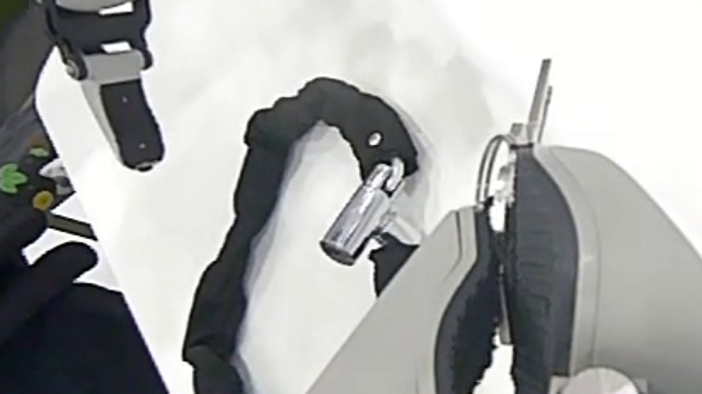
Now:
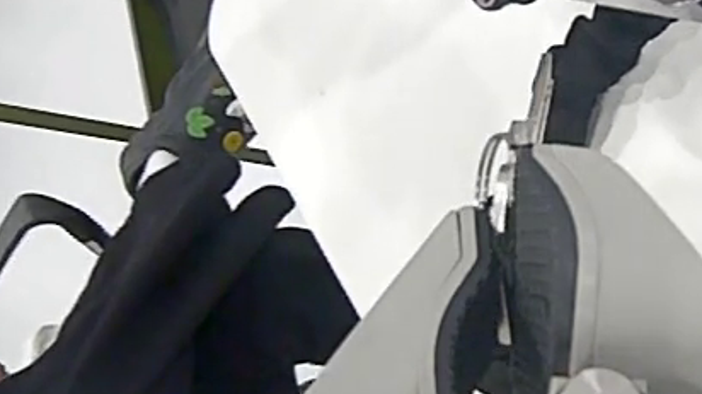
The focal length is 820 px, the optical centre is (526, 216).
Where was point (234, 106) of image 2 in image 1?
[51, 166]
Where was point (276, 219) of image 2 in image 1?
[75, 274]
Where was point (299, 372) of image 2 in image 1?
out of view
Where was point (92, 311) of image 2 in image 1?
out of view
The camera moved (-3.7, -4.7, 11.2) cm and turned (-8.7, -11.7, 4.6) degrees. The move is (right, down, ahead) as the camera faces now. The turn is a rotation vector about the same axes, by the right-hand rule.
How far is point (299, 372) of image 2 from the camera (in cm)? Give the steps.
In image 1: out of view, so can't triangulate
Estimated depth ~ 79.2 cm
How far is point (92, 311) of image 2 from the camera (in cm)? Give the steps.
In image 1: out of view, so can't triangulate
Estimated depth ~ 65.4 cm
